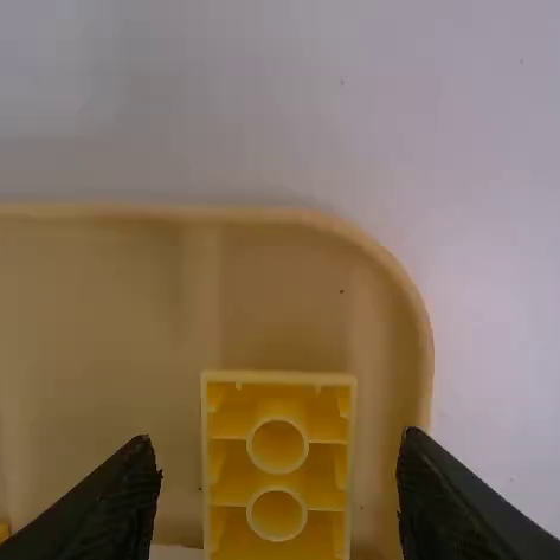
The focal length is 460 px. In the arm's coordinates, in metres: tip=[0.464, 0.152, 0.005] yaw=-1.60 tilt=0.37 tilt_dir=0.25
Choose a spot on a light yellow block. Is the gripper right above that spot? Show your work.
Light yellow block: pixel (276, 426)
Where the gripper would land: (276, 456)
Error right in the image ≈ 0.000 m
Error up in the image ≈ 0.005 m
Image right, in the arm's axes = (cos(yaw), sin(yaw)) = (cos(-1.60), sin(-1.60)) = (-0.029, -1.000)
Image up, in the arm's axes = (-sin(yaw), cos(yaw)) = (1.000, -0.029)
Move = error right × image right + error up × image up = 0.000 × (-0.029, -1.000) + 0.005 × (1.000, -0.029) = (0.005, 0.000) m
New position = tip + move = (0.464, 0.152) + (0.005, 0.000) = (0.469, 0.152) m
Length of the move = √(0.005² + 0.000²) = 0.005 m
Lined up (within 0.02 m)? 0.005 < 0.02, so yes
